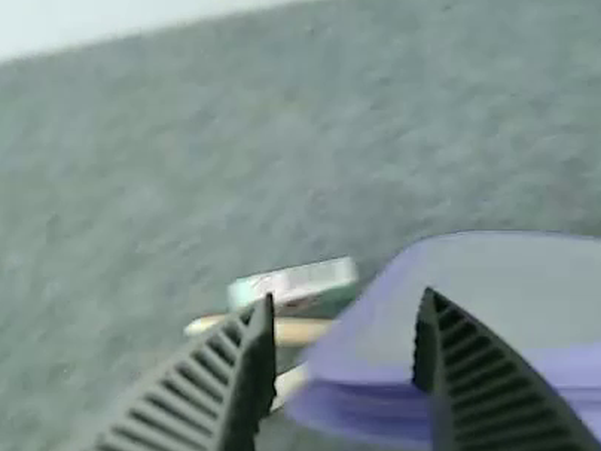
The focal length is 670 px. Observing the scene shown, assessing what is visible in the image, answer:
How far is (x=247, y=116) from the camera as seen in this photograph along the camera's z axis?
1.346 ft

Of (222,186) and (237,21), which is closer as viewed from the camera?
(222,186)

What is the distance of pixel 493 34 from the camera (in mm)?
464

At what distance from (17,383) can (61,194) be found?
10.8 cm

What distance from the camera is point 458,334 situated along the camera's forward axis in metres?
0.12

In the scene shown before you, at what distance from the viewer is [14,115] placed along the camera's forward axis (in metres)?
0.41

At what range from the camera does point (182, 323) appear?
32.7cm

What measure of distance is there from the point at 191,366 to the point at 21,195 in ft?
0.98

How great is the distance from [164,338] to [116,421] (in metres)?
0.23

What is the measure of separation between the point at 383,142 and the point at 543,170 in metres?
0.10

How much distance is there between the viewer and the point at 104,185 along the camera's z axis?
37.5cm

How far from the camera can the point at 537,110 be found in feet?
1.38

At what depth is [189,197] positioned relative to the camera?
372mm

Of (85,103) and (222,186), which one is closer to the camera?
(222,186)

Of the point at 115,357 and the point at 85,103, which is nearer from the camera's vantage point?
the point at 115,357

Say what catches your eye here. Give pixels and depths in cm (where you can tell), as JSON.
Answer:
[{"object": "pale stick", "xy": [295, 331], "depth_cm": 31.9}, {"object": "pouch", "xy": [555, 310]}]

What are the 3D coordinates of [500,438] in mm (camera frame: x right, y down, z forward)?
(27, 29, 91)

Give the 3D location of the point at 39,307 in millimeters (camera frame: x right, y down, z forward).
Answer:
(-125, 39, 331)
